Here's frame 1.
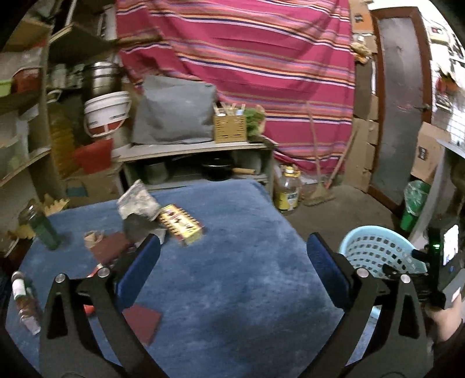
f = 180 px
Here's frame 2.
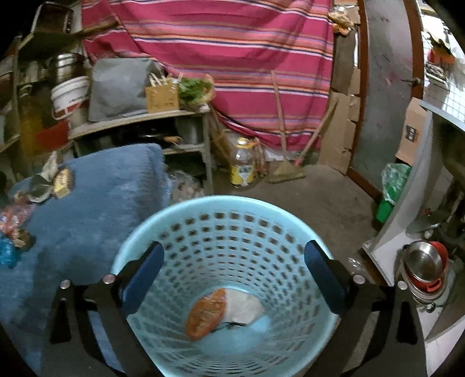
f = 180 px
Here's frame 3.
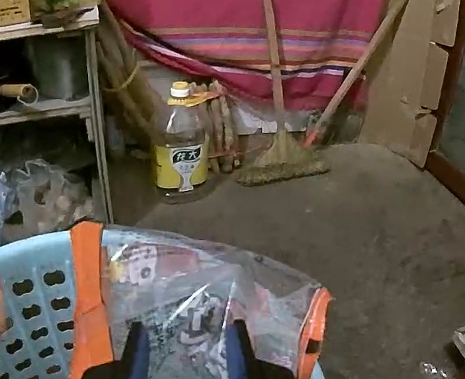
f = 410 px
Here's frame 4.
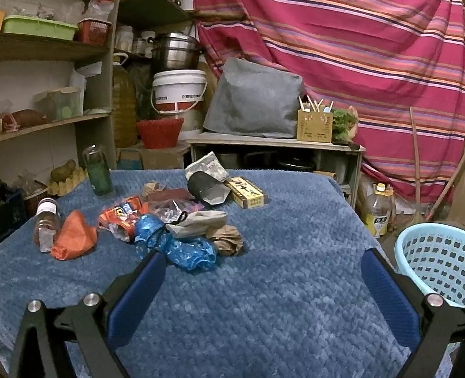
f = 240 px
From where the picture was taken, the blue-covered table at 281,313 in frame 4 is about 22.1 cm away.
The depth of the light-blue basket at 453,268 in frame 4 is 30.7 cm.
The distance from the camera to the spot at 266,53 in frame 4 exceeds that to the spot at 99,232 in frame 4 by 77.8 cm.
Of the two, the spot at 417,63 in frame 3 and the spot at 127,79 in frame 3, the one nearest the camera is the spot at 127,79 in frame 3.
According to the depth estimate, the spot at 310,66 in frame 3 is 137.0 cm from the camera.
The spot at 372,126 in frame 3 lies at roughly 157.3 cm from the camera.
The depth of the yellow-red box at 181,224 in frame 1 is 35.7 cm.
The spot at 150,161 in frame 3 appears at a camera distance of 124.5 cm.
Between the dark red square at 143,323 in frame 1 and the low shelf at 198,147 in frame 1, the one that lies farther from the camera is the low shelf.
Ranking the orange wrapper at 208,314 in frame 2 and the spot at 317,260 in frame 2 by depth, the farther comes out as the orange wrapper at 208,314 in frame 2.
